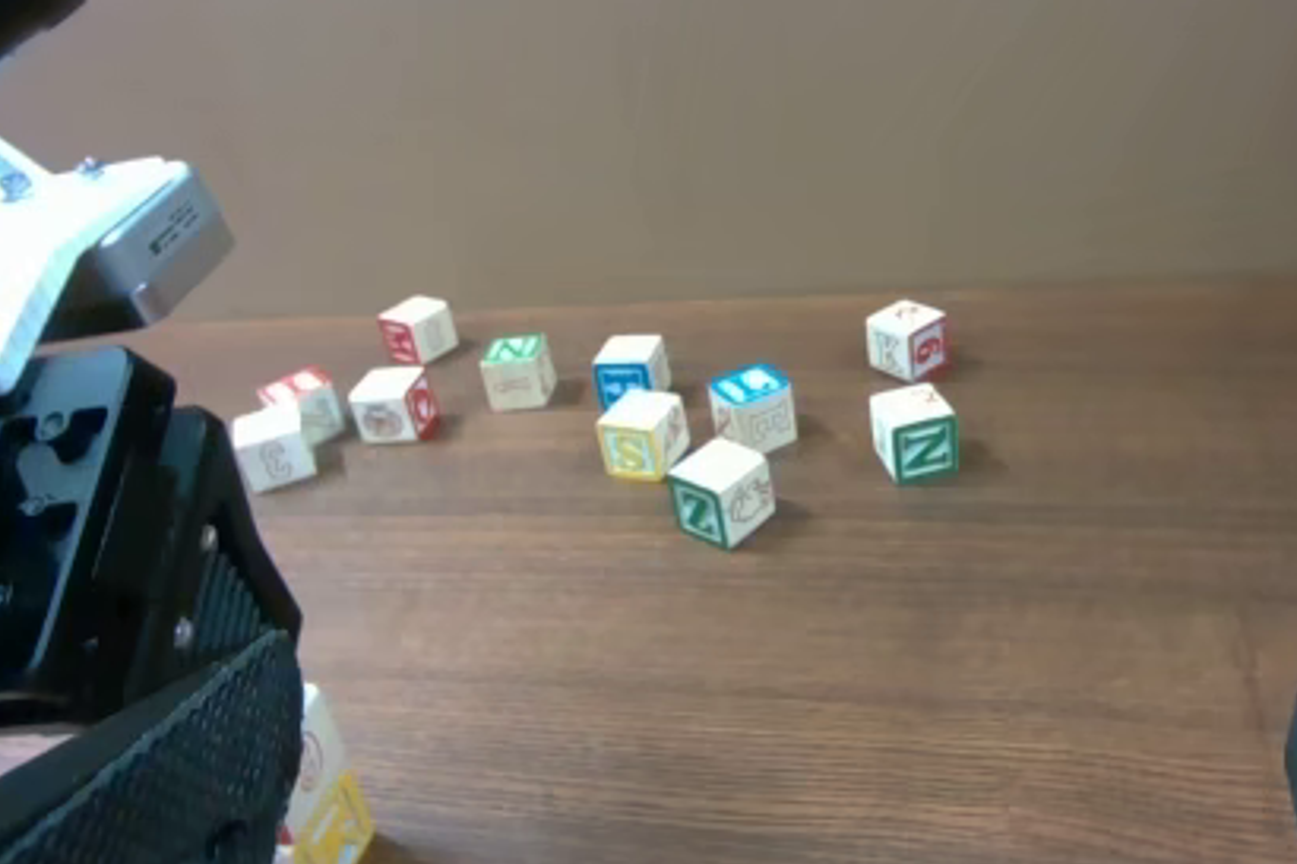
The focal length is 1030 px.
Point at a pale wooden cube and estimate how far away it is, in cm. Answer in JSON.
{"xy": [397, 406], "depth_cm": 52.1}
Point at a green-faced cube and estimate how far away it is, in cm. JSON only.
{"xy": [719, 482], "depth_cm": 41.2}
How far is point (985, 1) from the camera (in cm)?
56.3
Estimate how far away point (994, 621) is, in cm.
36.4
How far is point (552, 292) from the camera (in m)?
0.69
